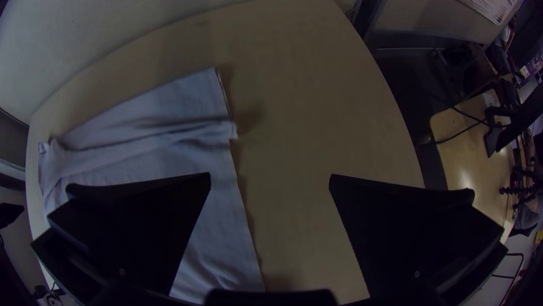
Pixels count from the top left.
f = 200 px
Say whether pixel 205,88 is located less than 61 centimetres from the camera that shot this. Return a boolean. True
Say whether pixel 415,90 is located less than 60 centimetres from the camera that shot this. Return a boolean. False
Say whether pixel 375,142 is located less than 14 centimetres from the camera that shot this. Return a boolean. False
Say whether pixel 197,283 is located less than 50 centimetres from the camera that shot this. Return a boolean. True
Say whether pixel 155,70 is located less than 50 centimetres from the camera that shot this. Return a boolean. True
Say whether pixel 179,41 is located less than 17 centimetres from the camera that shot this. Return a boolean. False
